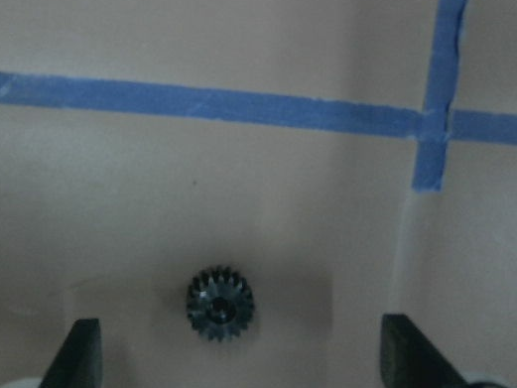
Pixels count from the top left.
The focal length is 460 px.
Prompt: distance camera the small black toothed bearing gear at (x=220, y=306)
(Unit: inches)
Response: About 5.9 in.

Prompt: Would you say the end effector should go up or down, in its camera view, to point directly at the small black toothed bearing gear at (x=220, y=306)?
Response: Up.

